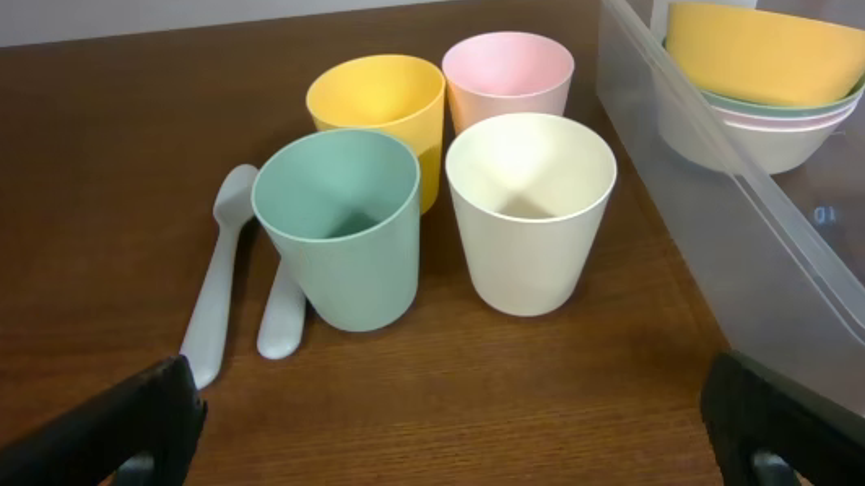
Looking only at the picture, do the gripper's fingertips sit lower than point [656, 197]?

Yes.

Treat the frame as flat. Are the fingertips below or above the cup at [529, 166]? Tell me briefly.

The fingertips appear below the cup at [529, 166] in the frame.

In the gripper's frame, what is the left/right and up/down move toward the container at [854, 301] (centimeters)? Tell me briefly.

The gripper should go 12.6 cm right and 3.1 cm down.

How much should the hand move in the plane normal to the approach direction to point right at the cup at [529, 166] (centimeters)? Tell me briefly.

You'd move 3.8 cm right and 3.7 cm down.

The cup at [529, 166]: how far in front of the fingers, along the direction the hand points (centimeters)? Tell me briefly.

Around 18.5 cm to go.

